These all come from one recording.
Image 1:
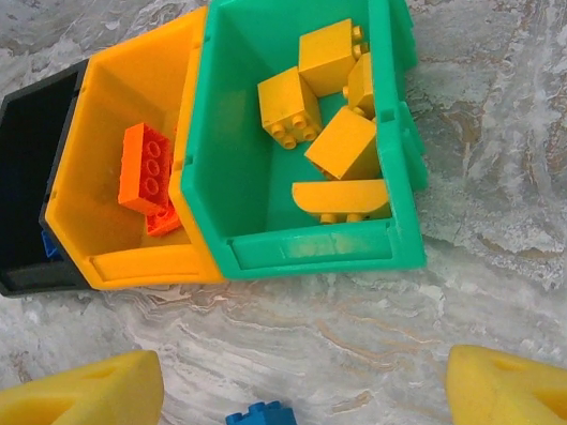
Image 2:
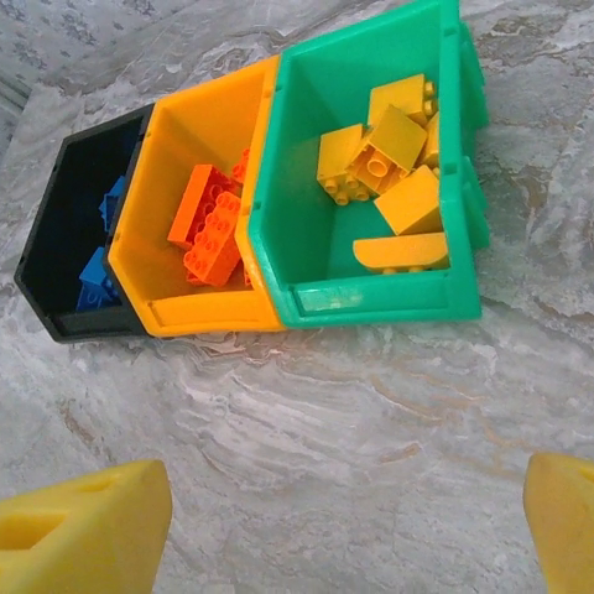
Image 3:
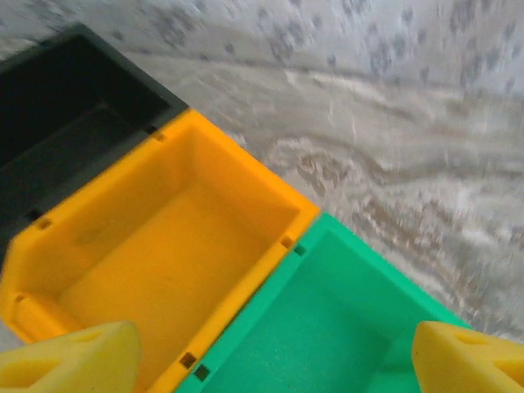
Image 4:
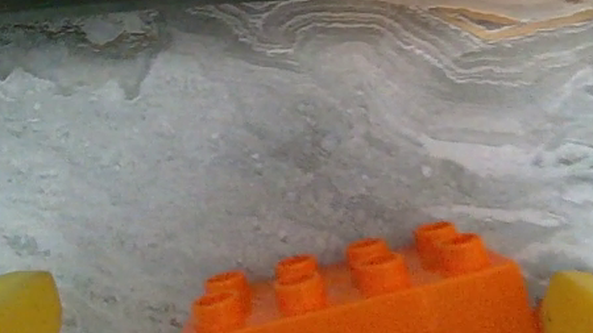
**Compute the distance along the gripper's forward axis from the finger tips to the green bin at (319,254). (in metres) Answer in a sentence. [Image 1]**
Projected onto the approach axis, the distance from the fingertips to the green bin at (319,254) comes to 0.122 meters.

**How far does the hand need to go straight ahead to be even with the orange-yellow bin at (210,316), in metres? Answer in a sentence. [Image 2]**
The axial distance from the jaws to the orange-yellow bin at (210,316) is 0.217 meters.

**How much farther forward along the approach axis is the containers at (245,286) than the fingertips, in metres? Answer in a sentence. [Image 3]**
For the fingertips to be even with the containers at (245,286), the arm must advance 0.094 meters.

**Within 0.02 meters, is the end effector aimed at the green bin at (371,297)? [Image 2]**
No.

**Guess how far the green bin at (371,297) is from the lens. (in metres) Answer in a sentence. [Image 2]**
The camera sees the green bin at (371,297) at a depth of 0.264 meters.

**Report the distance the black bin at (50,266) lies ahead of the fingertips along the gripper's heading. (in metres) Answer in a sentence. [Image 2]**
Along the tool axis, the black bin at (50,266) sits beyond the tool tip by 0.311 meters.

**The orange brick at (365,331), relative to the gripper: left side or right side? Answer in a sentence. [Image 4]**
Relative to my fingers, the orange brick at (365,331) is on my right.

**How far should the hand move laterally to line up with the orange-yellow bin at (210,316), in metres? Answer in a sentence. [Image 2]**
The lateral move that lines the hand up with the orange-yellow bin at (210,316) is 0.088 meters left.

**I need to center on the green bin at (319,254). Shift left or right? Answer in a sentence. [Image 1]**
Relative to the gripper, the green bin at (319,254) is on the right.

